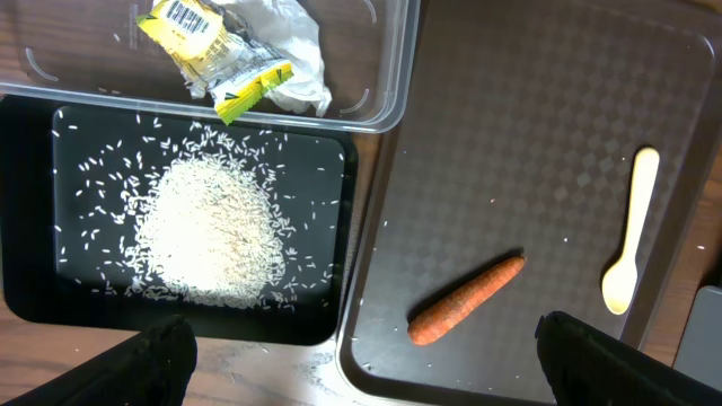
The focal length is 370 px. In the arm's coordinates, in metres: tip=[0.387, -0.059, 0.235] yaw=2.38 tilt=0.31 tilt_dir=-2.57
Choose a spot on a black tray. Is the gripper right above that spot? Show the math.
Black tray: pixel (560, 82)
Going straight down, the gripper lands at: (342, 199)
Gap right in the picture ~ 0.195 m
Gap up in the picture ~ 0.109 m
Picture right, in the arm's axes = (cos(yaw), sin(yaw)) = (cos(2.38), sin(2.38)) = (-0.724, 0.690)
Picture up, in the arm's axes = (-sin(yaw), cos(yaw)) = (-0.690, -0.724)
Move = gap right * picture right + gap up * picture up = 0.195 * (-0.724, 0.690) + 0.109 * (-0.690, -0.724) = (-0.216, 0.056) m
New position = tip + move = (0.387, -0.059) + (-0.216, 0.056) = (0.171, -0.003) m
Distance to move = sqrt((-0.216)**2 + 0.056**2) = 0.223 m
Lined up (within 0.02 m)? 0.223 >= 0.02, so no
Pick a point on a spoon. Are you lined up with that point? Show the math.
Spoon: pixel (621, 276)
Going straight down, the gripper lands at: (342, 199)
Gap right in the picture ~ 0.273 m
Gap up in the picture ~ -0.074 m
Picture right, in the arm's axes = (cos(yaw), sin(yaw)) = (cos(2.38), sin(2.38)) = (-0.724, 0.690)
Picture up, in the arm's axes = (-sin(yaw), cos(yaw)) = (-0.690, -0.724)
Move = gap right * picture right + gap up * picture up = 0.273 * (-0.724, 0.690) + (-0.074) * (-0.690, -0.724) = (-0.147, 0.242) m
New position = tip + move = (0.387, -0.059) + (-0.147, 0.242) = (0.240, 0.183) m
Distance to move = sqrt((-0.147)**2 + 0.242**2) = 0.283 m
Lined up (within 0.02 m)? 0.283 >= 0.02, so no
